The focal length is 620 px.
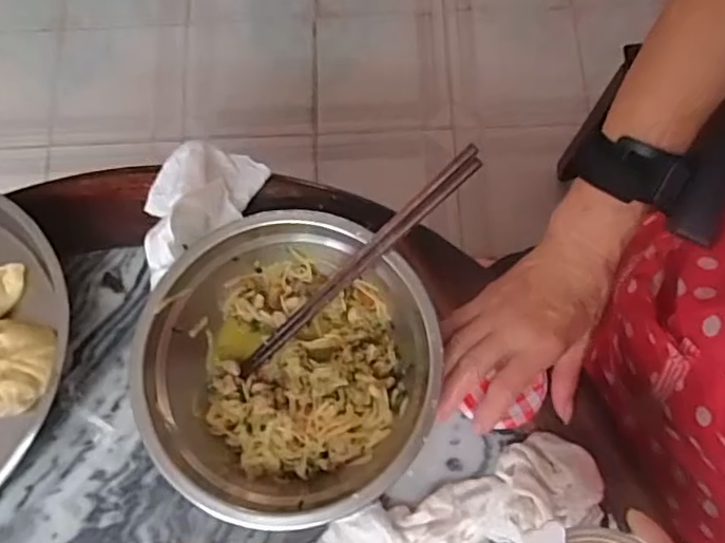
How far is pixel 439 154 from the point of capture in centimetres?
144.7

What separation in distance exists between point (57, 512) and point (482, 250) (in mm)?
1196

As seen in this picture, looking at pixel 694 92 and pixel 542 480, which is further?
pixel 542 480

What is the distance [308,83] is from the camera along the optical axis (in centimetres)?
150.0

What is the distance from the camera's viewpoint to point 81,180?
544 mm

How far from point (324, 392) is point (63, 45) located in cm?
154.2

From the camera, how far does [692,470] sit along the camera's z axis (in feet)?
1.71

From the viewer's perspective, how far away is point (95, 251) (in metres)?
0.52

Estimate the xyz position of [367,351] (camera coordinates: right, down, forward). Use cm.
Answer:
(0.4, 6.0, 47.4)

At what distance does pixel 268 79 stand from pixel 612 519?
1354 millimetres

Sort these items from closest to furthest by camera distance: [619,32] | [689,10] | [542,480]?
1. [689,10]
2. [542,480]
3. [619,32]

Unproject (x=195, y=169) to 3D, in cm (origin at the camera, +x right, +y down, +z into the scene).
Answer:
(-13.9, -8.5, 51.6)

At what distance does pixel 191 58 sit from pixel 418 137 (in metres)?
0.66

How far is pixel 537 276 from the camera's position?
17.72 inches

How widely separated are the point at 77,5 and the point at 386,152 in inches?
34.93

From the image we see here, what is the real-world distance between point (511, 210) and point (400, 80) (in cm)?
41.9

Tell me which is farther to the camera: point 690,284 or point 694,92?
point 690,284

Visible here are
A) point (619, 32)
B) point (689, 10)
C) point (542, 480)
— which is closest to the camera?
point (689, 10)

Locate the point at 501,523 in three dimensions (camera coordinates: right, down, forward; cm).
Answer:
(9.9, 17.9, 44.5)

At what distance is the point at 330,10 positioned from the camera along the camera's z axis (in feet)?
5.25

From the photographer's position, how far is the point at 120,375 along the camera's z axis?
1.623 feet

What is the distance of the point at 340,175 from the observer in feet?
4.88
